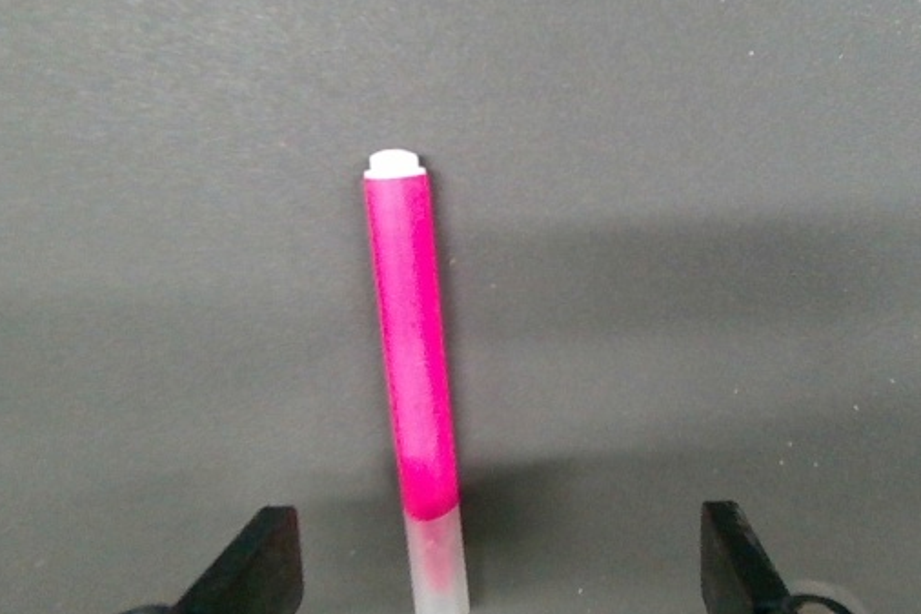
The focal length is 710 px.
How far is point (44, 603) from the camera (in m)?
0.202
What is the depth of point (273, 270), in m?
0.185
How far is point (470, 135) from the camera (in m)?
0.180
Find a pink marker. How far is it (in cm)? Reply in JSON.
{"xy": [399, 203], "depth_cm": 17.5}
